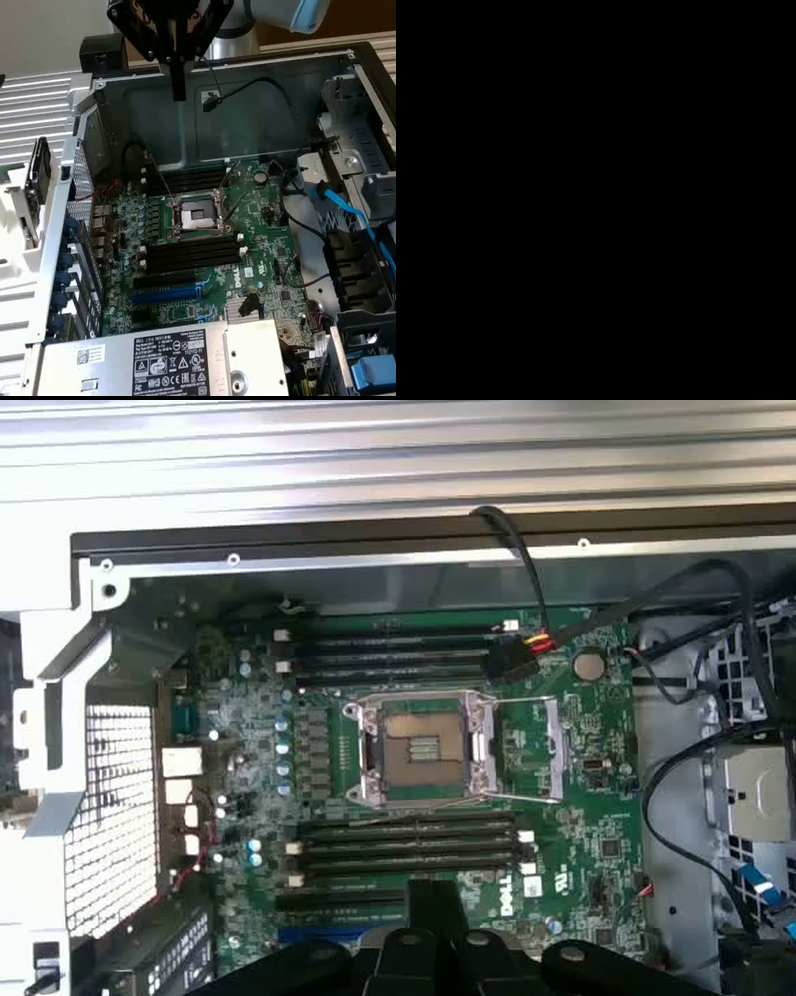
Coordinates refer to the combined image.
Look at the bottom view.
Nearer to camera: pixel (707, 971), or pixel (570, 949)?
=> Pixel (570, 949)
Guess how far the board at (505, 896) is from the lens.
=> 35.6cm
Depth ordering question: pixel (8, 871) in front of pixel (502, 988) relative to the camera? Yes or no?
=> No
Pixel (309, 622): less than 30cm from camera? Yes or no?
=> No
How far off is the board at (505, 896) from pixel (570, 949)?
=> 27.0cm
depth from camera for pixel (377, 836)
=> 35.5cm
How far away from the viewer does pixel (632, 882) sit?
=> 35.7cm
